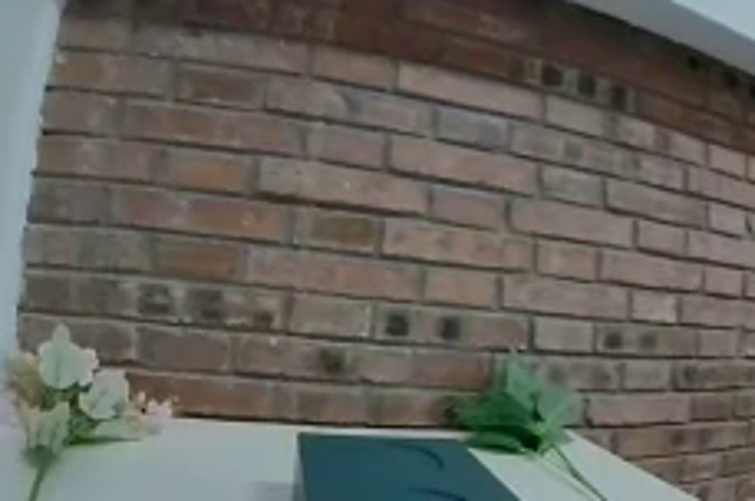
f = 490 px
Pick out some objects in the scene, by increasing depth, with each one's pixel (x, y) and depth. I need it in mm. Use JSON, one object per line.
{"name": "white artificial flower", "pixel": [47, 430], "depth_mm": 406}
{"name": "white artificial flower", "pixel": [64, 367], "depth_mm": 463}
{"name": "white artificial flower", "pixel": [107, 397], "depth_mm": 482}

